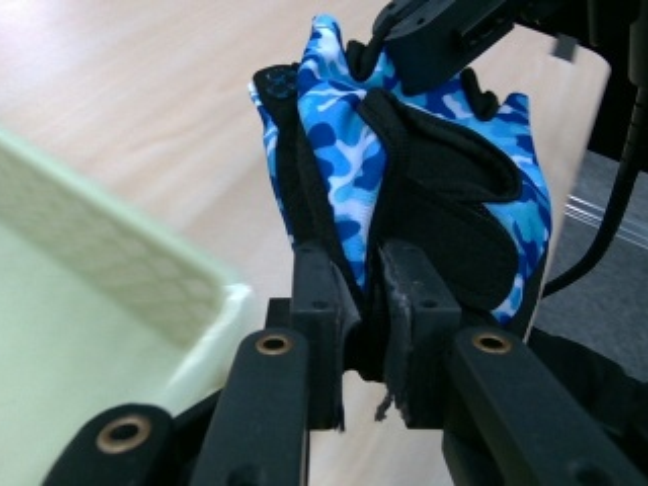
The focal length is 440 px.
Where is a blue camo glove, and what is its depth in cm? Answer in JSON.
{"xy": [393, 167], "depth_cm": 9.7}
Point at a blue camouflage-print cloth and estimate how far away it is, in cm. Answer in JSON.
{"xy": [331, 94], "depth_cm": 10.4}
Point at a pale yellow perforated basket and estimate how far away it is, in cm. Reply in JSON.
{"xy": [67, 316], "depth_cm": 21.0}
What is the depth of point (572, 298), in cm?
115.2
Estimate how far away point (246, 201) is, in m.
0.267
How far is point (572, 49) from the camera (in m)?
0.431
